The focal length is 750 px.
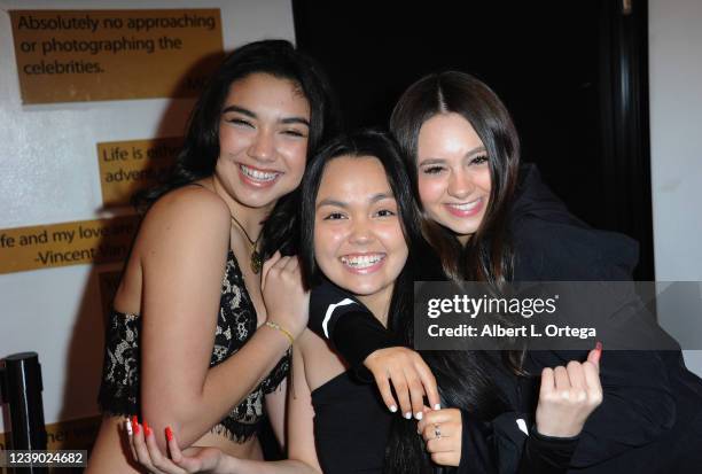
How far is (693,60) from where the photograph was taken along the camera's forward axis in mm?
2846

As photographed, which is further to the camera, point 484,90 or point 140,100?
point 140,100

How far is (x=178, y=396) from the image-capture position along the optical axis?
146 centimetres

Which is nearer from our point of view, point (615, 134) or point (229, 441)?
point (229, 441)

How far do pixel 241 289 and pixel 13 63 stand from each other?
1367mm

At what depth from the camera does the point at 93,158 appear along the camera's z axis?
258cm

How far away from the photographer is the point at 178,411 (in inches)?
57.6

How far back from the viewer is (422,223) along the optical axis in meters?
1.69

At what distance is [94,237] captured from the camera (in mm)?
2607

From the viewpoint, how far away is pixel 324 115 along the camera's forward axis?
5.76 feet

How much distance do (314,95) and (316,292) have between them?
45 centimetres

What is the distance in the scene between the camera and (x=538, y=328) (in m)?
1.48

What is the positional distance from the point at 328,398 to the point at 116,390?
1.53 feet

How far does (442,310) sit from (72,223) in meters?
1.53

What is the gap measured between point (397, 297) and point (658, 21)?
1.84 m

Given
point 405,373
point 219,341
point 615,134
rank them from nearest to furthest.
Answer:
point 405,373, point 219,341, point 615,134

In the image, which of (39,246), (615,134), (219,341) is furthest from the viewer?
(615,134)

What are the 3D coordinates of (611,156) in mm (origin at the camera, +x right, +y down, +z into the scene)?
(1053, -324, 3041)

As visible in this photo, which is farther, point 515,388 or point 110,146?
point 110,146

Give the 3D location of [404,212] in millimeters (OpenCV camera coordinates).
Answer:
(114, -51, 1607)

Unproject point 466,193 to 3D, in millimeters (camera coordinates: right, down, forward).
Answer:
(249, -94, 1628)

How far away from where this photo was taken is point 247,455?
1779mm

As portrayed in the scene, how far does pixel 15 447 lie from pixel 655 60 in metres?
2.53
